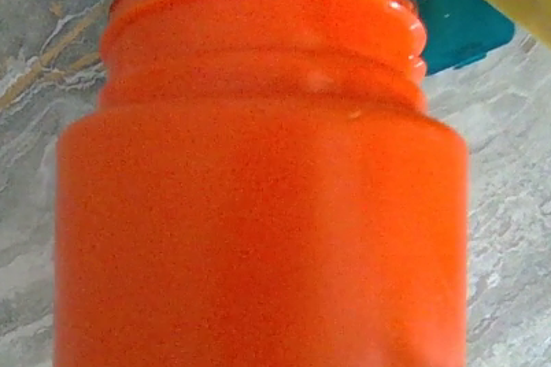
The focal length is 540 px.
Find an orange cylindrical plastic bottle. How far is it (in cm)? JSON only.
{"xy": [256, 285], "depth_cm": 5.2}
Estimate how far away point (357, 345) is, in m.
0.054
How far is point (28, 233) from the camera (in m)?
0.123
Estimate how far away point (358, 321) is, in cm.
5.4
